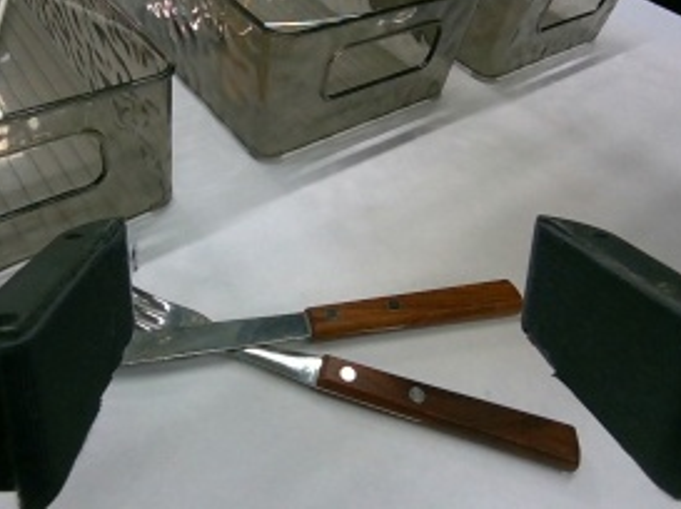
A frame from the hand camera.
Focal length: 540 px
Input: Which way should the riveted brown wooden handle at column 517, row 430 be pushed to move it toward the middle of the photo, right or left?
Output: left
Input: Would you be wrong to say the riveted brown wooden handle is in neither the centre nor the right of the picture?
Output: yes
